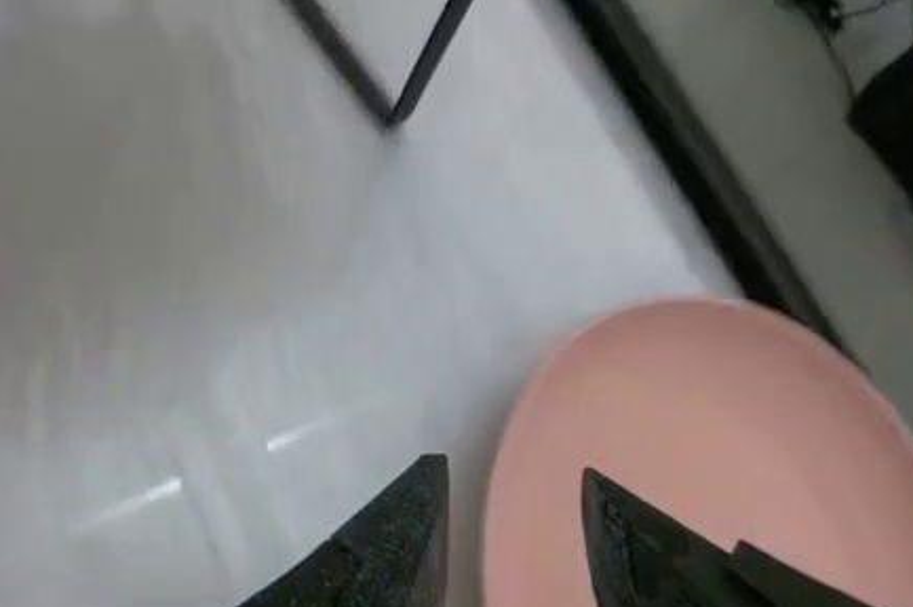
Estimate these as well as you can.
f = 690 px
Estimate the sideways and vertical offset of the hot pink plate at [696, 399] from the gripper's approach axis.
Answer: right 8.2 cm; down 4.4 cm
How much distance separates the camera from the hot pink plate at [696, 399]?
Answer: about 24.8 cm
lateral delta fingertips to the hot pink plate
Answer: right 8.2 cm
